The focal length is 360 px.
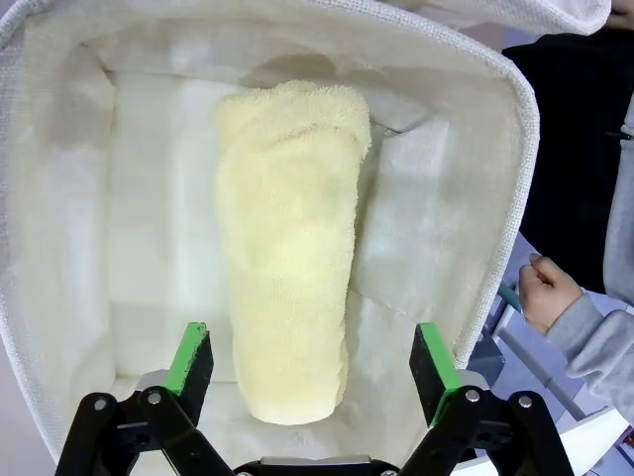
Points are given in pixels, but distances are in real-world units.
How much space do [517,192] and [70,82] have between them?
0.211 meters

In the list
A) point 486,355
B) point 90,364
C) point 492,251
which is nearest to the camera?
point 492,251

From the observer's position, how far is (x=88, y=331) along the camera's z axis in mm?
193

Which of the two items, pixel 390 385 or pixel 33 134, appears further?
pixel 390 385

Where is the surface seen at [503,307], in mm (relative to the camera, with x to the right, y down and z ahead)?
(894, 302, 1562)

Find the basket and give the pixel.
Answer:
(475,198)

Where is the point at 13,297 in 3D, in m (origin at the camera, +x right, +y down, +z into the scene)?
(-0.122, 0.021, 0.106)

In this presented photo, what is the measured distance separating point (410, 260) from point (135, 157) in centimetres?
18.4

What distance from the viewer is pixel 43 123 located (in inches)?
4.58

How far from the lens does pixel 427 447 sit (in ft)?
0.244

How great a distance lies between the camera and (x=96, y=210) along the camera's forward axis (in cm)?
18.8

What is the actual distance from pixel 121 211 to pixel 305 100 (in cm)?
14.4

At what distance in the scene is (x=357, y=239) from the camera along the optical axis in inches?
10.05

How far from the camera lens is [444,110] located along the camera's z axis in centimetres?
18.2

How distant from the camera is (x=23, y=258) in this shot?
113 millimetres

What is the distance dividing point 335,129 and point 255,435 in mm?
226

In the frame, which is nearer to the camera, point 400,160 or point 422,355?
point 422,355

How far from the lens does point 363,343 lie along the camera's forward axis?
0.854ft
